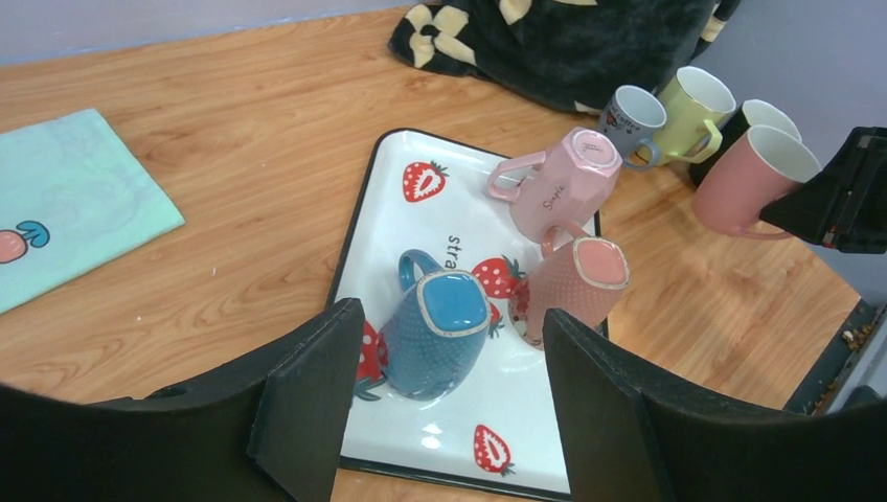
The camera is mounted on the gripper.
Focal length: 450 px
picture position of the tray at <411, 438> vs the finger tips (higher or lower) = lower
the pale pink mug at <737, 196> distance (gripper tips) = 17.4 in
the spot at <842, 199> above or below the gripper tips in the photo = above
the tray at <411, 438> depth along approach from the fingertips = 1.4 in
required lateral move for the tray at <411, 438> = left
